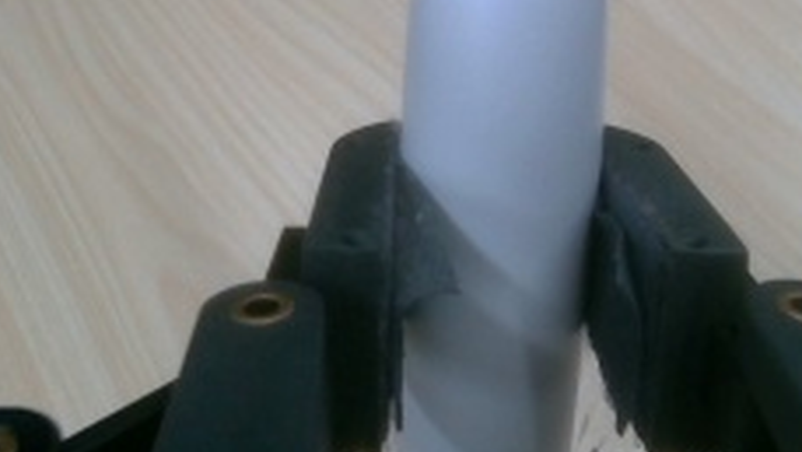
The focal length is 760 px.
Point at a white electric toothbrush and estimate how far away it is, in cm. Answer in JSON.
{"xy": [506, 57], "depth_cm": 8.3}
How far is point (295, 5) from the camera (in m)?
0.370
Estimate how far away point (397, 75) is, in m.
0.339
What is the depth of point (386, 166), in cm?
9.0
